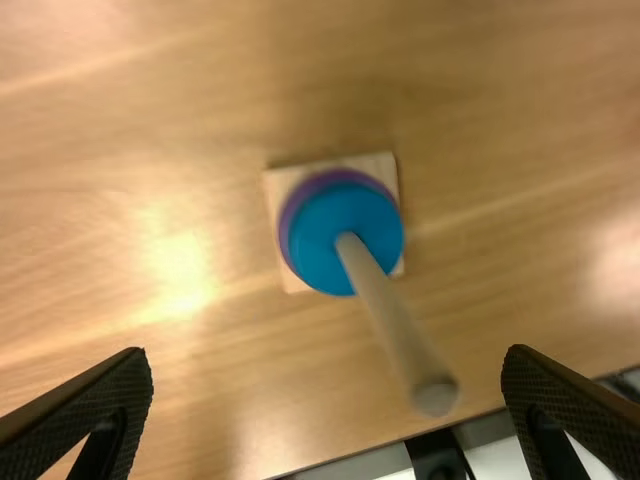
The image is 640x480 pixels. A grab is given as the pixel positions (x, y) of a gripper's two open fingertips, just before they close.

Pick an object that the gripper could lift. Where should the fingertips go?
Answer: [[344, 352], [443, 295]]

